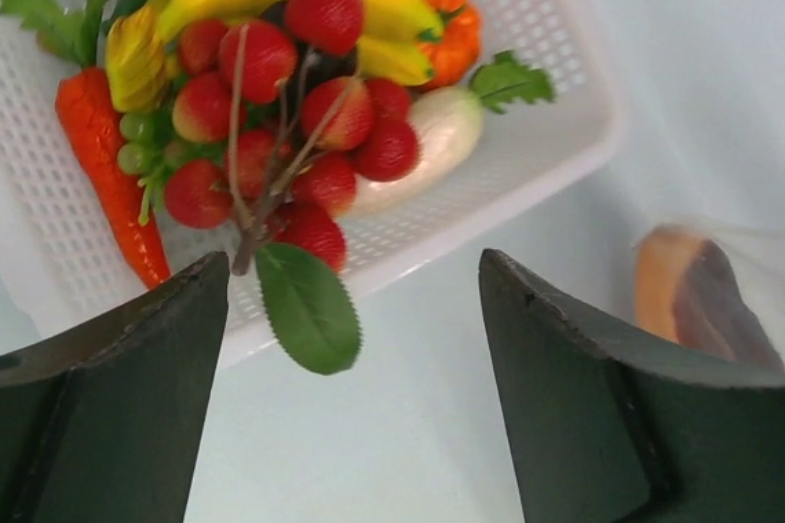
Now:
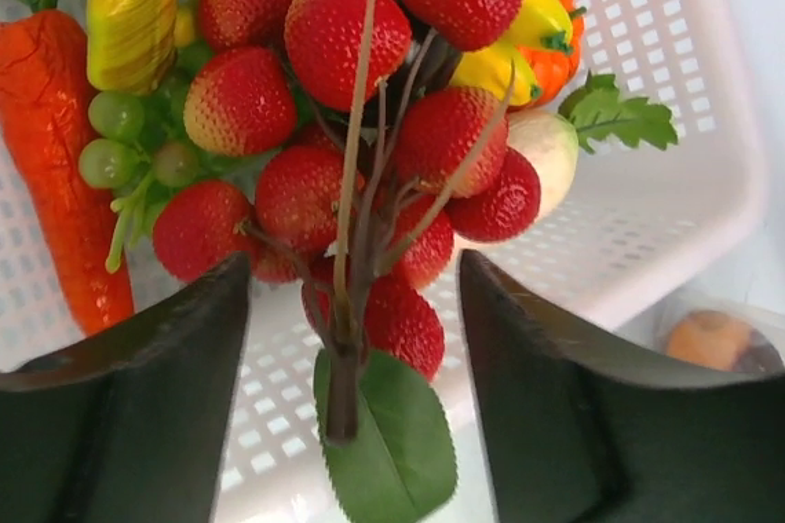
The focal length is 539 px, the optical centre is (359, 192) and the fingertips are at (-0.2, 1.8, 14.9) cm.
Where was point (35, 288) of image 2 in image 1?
[99, 240]
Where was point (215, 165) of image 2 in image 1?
[203, 150]
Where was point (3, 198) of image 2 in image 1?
[75, 187]
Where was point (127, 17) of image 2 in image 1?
[129, 65]
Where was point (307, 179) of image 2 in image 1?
[249, 150]
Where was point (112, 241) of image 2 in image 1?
[141, 206]
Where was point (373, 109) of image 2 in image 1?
[280, 100]
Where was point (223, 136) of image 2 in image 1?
[196, 131]
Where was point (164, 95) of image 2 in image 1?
[167, 110]
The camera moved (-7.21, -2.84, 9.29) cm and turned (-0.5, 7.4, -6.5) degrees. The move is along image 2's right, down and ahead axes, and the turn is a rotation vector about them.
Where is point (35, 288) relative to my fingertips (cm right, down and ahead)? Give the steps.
In image 1: (99, 240)
Lens distortion: small
Without the rotation = (99, 240) rotated by (0.5, -7.4, 6.5) degrees = (3, 203)
Parallax in y = 203 - 288 = -85 px
Pixels from centre = 203 - 192 = 11 px
Depth = (focal length * move down - pixels from centre * move ahead) / parallax = (539 * (-2.84) - 11 * 9.29) / (-85) = (-1530.76 - 102.19) / (-85) = -1632.95 / (-85) = 19.2 cm
Right of the camera ~ -11.7 cm
Down from the camera ~ 3.5 cm
From the fingertips = (right, down, depth) - fingertips = (-11.7, 3.5, 19.2) - (-0.2, 1.8, 14.9) = (-11.5, 1.7, 4.3) cm
Would the fingertips close on that exact spot? no
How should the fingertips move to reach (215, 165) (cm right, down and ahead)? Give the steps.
In image 1: (203, 150)
Lens distortion: small
Without the rotation = (203, 150) rotated by (0.5, -7.4, 6.5) degrees = (131, 121)
Parallax in x = 131 - 215 = -84 px
Pixels from centre = 131 - 359 = -228 px
Depth = (focal length * move right - pixels from centre * move ahead) / parallax = (539 * (-7.21) - (-228) * 9.29) / (-84) = (-3886.19 - (-2118.12)) / (-84) = -1768.07 / (-84) = 21.0 cm
Right of the camera = (x - centre x) * depth / focal length = (215 - 359) * 21.0 / 539 = -5.6 cm
Down from the camera = (y - centre y) * depth / focal length = (165 - 192) * 21.0 / 539 = -1.1 cm
From the fingertips = (right, down, depth) - fingertips = (-5.6, -1.1, 21.0) - (-0.2, 1.8, 14.9) = (-5.4, -2.9, 6.1) cm
Would the fingertips close on that exact spot? no
